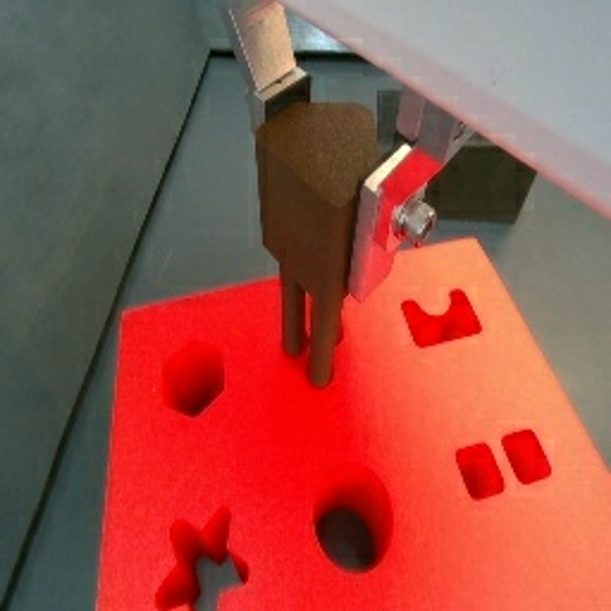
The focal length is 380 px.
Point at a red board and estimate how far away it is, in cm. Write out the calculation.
Pixel: (476, 483)
Opposite edges: (113, 426), (581, 426)
Size in the image = 581 − 113 = 468 px
Real size ≈ 23.3 cm
Depth = focal length × real size ÷ size in the image = 380 × 23.3 ÷ 468 = 18.9 cm
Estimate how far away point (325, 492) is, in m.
0.184
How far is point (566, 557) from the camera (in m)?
0.156
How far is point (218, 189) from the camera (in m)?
0.353
